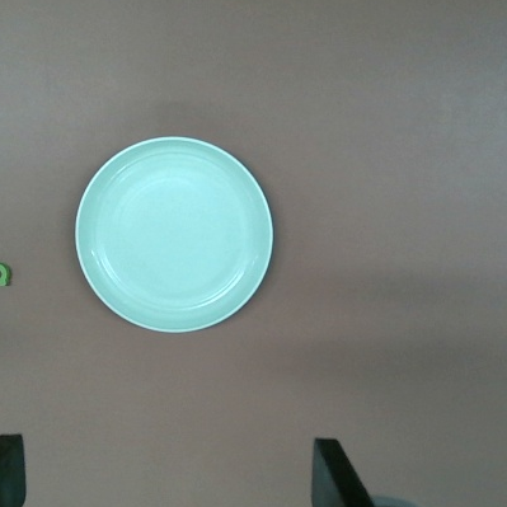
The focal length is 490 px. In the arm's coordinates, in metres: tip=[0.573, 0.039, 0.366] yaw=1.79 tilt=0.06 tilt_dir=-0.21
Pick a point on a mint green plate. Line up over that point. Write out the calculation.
Mint green plate: pixel (174, 224)
Where the gripper would land: (200, 266)
Gap right in the image: about -0.027 m
Gap up in the image: about 0.045 m
Image right, in the arm's axes = (cos(yaw), sin(yaw)) = (cos(1.79), sin(1.79)) = (-0.217, 0.976)
Image up, in the arm's axes = (-sin(yaw), cos(yaw)) = (-0.976, -0.217)
Move = gap right * image right + gap up * image up = -0.027 * (-0.217, 0.976) + 0.045 * (-0.976, -0.217) = (-0.038, -0.036) m
New position = tip + move = (0.573, 0.039) + (-0.038, -0.036) = (0.535, 0.003) m
Distance to move = sqrt((-0.038)^2 + (-0.036)^2) = 0.052 m
Lined up before the move (within 0.02 m)? 0.052 >= 0.02, so no
